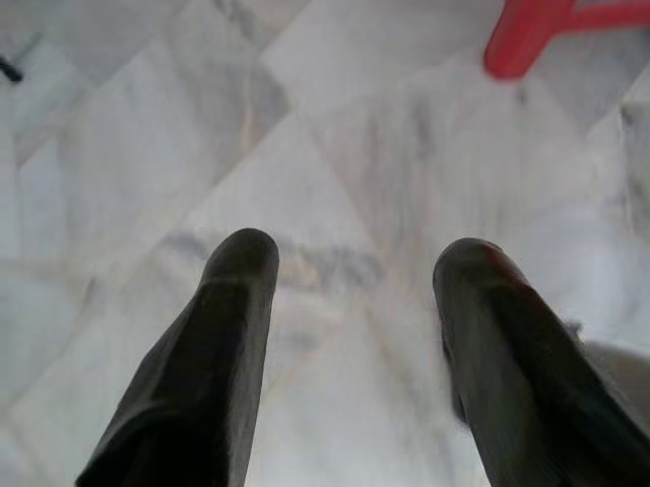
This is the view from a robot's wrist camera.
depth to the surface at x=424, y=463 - 60.6 cm
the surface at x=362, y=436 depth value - 62.3 cm
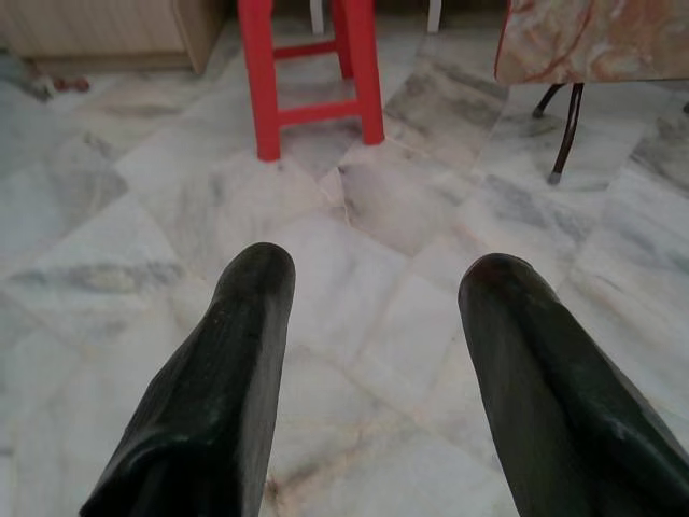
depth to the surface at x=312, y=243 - 97.2 cm
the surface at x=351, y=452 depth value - 71.9 cm
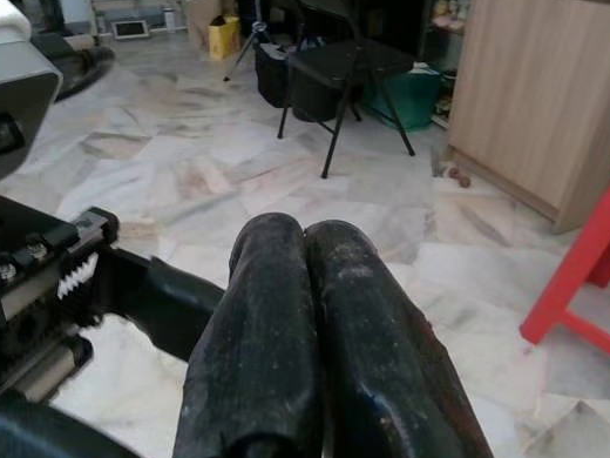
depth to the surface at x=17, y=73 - 10.9 cm
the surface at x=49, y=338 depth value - 14.6 cm
